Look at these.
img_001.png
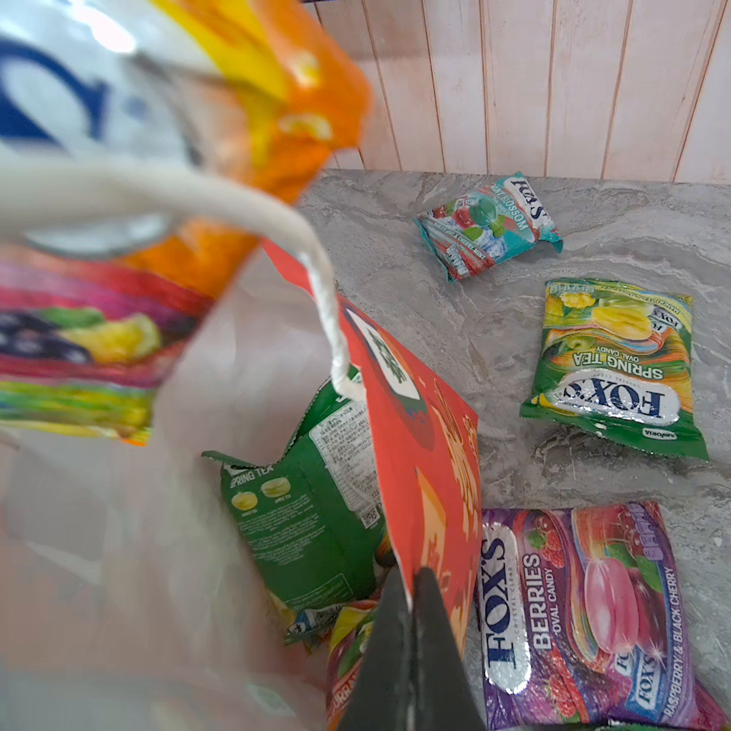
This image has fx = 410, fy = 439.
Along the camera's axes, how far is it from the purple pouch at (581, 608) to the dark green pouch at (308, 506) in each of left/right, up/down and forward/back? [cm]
left 16.8; up 6.2; back 0.7
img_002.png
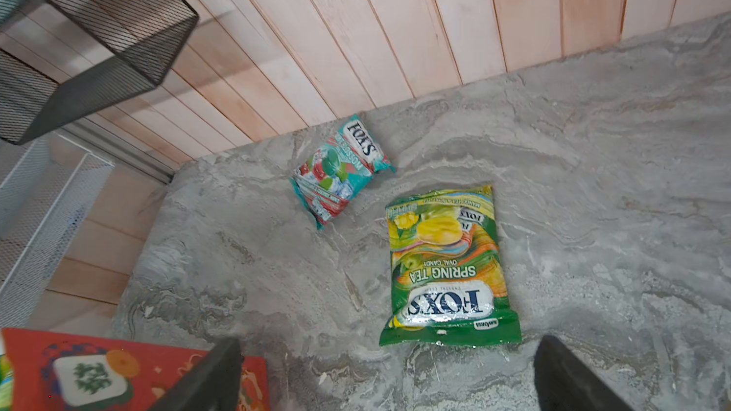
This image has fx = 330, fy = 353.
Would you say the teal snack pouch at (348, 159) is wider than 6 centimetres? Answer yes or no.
yes
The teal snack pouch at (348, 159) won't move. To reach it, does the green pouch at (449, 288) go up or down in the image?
up
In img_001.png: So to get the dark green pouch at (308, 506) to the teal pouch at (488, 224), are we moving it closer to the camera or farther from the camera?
farther
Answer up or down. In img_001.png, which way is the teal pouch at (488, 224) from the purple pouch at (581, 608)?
up
